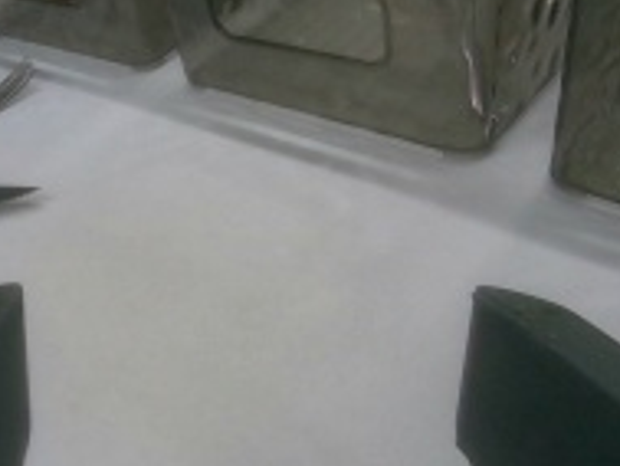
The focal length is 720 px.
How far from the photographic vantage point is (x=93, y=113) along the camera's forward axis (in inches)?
13.27

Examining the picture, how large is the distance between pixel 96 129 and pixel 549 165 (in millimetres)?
192

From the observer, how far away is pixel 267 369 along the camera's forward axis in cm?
21.1

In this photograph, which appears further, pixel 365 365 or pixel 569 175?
pixel 569 175

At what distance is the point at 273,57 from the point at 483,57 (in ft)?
0.281

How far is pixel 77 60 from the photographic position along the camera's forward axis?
1.251 feet

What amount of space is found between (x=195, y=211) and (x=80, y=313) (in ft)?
0.199

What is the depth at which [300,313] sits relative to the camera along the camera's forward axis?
0.741ft

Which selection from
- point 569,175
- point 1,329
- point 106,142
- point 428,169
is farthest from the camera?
point 106,142

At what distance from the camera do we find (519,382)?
9.1 centimetres

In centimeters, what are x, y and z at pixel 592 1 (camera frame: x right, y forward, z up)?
(7.2, 20.9, 6.1)

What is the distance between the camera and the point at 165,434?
0.196m

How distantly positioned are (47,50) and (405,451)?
315 millimetres

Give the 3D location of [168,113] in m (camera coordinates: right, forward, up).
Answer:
(-0.066, 0.327, 0.055)

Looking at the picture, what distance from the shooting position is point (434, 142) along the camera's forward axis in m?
0.274

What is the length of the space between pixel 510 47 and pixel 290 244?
9.7 cm

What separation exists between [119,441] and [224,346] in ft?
0.143

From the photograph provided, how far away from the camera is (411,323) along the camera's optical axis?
219 millimetres

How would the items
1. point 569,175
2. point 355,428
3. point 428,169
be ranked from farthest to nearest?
point 428,169
point 569,175
point 355,428

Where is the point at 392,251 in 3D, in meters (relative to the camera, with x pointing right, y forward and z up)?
(0.025, 0.243, -0.006)

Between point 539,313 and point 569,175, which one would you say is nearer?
point 539,313

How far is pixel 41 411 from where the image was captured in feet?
0.675

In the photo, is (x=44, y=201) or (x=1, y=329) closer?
(x=1, y=329)
